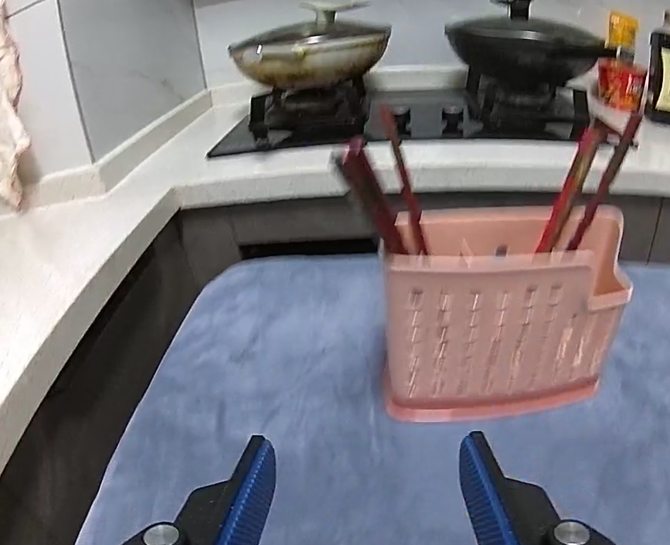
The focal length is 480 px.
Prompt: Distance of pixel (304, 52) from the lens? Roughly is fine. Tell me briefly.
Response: Estimated at 30 inches.

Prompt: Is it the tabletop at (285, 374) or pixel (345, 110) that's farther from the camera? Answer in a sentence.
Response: Pixel (345, 110) is the farther one.

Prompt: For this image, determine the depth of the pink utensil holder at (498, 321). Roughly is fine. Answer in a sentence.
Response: I'd estimate 12 inches.

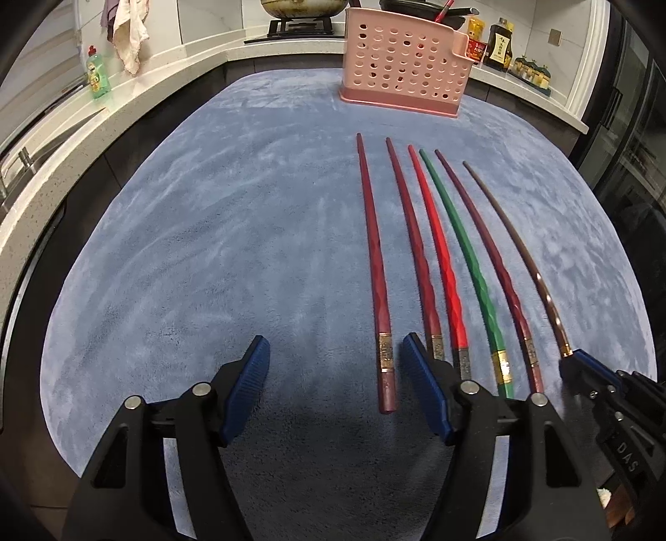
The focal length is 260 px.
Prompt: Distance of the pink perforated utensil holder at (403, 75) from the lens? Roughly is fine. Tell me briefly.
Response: Estimated at 10 inches.

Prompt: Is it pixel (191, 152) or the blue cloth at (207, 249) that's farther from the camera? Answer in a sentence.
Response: Pixel (191, 152) is the farther one.

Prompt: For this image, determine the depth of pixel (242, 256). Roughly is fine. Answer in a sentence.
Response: I'd estimate 6 inches.

